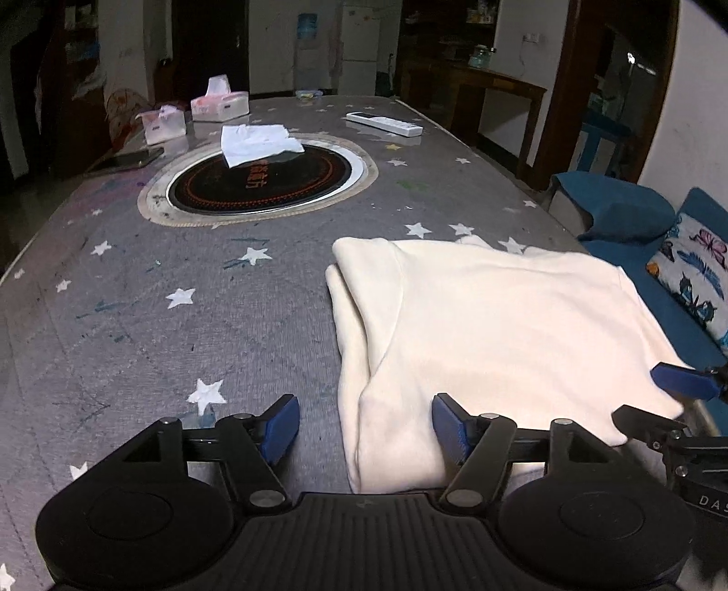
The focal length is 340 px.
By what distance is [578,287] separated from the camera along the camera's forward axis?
0.720 ft

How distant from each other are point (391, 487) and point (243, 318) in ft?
0.459

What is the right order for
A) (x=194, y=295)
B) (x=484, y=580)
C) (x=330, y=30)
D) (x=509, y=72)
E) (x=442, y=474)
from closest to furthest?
1. (x=484, y=580)
2. (x=442, y=474)
3. (x=194, y=295)
4. (x=509, y=72)
5. (x=330, y=30)

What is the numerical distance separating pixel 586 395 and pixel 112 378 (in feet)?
0.932

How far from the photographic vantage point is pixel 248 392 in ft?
0.569

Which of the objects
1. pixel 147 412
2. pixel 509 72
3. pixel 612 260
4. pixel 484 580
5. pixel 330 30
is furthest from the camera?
pixel 330 30

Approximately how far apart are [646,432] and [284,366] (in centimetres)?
21.3

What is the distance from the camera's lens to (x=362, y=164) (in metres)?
0.413

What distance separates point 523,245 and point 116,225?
43.3 centimetres

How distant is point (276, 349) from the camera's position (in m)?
0.195

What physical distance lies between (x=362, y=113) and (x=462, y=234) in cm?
45.0

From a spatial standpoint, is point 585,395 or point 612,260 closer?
point 585,395

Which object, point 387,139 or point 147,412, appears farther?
point 387,139

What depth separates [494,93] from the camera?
2.235 metres

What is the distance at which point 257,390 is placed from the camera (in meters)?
0.175

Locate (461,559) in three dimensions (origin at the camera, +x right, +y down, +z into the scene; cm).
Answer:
(1.6, 4.0, 4.4)

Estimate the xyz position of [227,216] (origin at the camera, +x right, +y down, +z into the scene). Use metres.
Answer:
(-0.137, -0.102, 0.304)

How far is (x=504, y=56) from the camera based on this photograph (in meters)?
1.934

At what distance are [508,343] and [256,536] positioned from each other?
16.2 centimetres

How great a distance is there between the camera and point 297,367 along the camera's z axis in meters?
0.188

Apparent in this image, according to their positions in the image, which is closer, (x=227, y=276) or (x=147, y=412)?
(x=147, y=412)

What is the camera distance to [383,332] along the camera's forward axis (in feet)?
0.565

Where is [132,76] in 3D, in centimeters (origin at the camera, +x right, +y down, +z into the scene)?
(-259.6, -270.0, 231.3)
